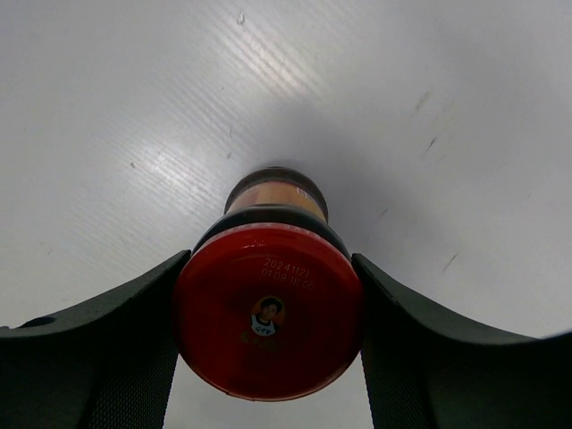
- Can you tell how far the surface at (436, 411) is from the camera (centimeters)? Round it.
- Approx. 7 centimeters
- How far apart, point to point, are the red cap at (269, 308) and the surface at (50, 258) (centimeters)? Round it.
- Approx. 22 centimeters
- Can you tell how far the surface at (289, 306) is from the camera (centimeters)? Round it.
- Approx. 11 centimeters
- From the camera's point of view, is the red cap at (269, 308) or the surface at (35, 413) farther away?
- The red cap at (269, 308)
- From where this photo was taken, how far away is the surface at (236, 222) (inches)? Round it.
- Approx. 5 inches
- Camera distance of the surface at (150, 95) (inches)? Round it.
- Approx. 9 inches
